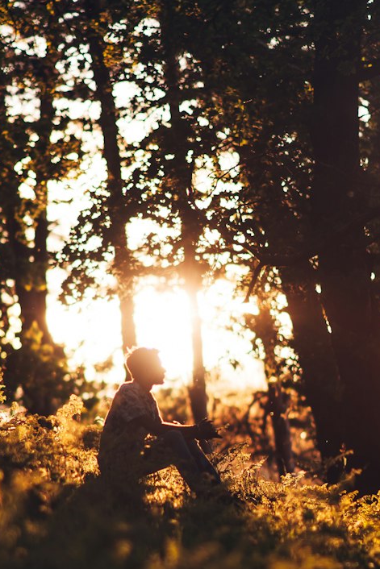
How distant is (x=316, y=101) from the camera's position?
17044 mm

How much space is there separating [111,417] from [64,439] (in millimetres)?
1234

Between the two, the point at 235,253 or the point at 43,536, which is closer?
the point at 43,536

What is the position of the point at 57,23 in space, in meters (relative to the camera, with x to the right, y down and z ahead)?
(-2.35, -4.58, 20.44)

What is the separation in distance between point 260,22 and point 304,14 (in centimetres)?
89

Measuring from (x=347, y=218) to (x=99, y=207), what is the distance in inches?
170

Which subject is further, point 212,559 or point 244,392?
point 244,392

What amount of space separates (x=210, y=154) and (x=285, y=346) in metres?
4.92

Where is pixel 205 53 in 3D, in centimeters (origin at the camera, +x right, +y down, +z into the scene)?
(22, -341, 1717)

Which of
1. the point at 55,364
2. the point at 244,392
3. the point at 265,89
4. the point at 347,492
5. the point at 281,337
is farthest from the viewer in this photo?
the point at 244,392

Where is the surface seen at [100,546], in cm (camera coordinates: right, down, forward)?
(-52, 153, 648)

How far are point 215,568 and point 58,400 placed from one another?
19.8 m

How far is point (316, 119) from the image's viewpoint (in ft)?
55.8

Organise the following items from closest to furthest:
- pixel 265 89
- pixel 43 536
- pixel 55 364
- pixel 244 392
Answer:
pixel 43 536, pixel 265 89, pixel 55 364, pixel 244 392

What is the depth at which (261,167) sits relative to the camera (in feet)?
57.2

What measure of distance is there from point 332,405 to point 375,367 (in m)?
3.38

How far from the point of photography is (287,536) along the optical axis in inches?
331

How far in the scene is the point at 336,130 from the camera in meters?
16.9

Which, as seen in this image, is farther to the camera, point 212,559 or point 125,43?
point 125,43

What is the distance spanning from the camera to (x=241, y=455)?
13.0 m

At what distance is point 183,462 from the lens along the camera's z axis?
1064 centimetres

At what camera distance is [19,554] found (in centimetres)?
605

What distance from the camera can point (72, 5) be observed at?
20.9m
